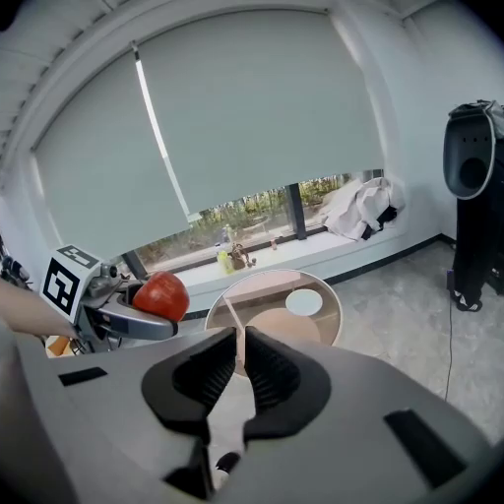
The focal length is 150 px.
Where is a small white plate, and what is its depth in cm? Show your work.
Pixel: (304, 301)
Edge pixels: (285, 302), (322, 302)
Size in pixels = 322 - 285 = 37 px
True size ≈ 16.7 cm
Distance from the camera = focal length * true size / size in pixels = 150 * 16.7 / 37 = 67.7 cm
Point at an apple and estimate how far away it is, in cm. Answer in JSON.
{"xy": [161, 295], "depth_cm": 16.9}
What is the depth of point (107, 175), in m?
1.015
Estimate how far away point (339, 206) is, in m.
1.299
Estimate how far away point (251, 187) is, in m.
1.120
